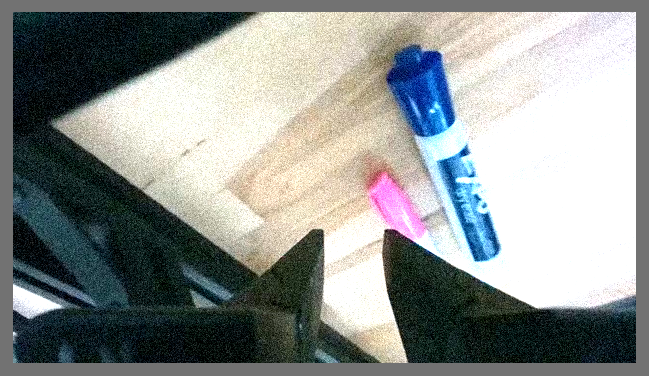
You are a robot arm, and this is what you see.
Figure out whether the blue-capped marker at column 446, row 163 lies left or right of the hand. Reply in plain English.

Relative to the end effector, the blue-capped marker at column 446, row 163 falls on the right.

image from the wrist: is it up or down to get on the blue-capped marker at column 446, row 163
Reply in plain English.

In the camera picture, the vertical way to aim at the blue-capped marker at column 446, row 163 is up.

